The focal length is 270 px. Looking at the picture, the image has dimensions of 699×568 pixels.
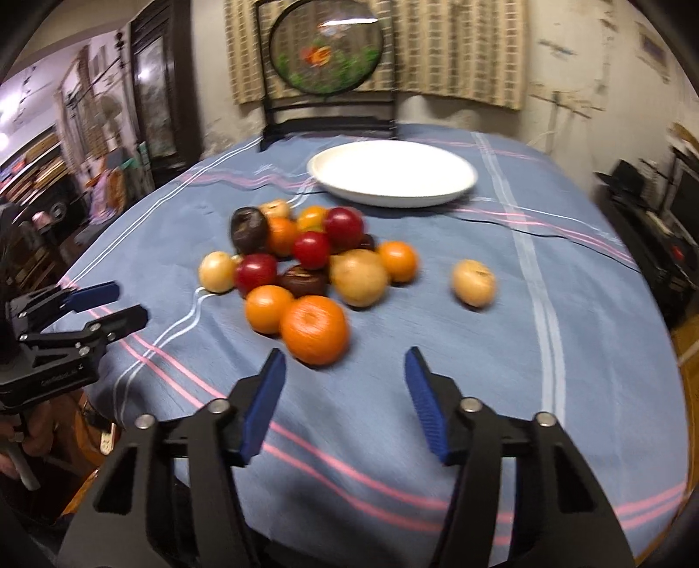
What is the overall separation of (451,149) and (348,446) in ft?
1.903

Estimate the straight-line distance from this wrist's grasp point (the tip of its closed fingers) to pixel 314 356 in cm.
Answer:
3.9

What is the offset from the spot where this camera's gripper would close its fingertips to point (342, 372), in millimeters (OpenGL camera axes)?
(-3, -21, -41)

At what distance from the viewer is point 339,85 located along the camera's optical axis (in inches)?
20.66

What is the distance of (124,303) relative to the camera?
0.227 meters

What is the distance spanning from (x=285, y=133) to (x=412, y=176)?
45.3cm

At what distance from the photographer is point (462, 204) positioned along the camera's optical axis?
32.6 cm

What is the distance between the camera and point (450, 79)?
81.5 centimetres

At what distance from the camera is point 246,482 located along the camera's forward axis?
0.362 feet

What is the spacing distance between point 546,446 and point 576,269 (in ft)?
0.899

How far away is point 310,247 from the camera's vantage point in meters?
0.207

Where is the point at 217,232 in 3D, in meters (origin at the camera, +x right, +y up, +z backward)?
(-0.164, 0.067, -0.310)

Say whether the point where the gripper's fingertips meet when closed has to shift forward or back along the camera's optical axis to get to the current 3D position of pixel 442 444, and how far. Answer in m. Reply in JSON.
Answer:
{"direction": "back", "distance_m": 0.066}

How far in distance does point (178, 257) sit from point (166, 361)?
162 mm

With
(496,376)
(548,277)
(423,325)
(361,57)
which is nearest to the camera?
(496,376)

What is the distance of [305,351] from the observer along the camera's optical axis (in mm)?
161

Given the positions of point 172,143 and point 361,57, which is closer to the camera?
point 361,57

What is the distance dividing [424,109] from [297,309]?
1233mm

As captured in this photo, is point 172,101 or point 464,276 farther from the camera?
point 172,101

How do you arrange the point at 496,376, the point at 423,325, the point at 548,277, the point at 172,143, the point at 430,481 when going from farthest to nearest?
the point at 172,143
the point at 548,277
the point at 423,325
the point at 496,376
the point at 430,481

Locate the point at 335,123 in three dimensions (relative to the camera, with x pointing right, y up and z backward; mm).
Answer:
(-27, 411, -595)

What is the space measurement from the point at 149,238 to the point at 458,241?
1.413ft

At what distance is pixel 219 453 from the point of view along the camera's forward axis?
54 millimetres

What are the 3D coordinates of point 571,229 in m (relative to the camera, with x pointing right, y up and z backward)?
(0.315, 0.079, -0.271)

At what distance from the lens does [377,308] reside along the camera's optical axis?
20.9 centimetres

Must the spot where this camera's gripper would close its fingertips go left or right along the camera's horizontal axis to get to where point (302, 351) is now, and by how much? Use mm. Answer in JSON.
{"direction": "left", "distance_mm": 28}
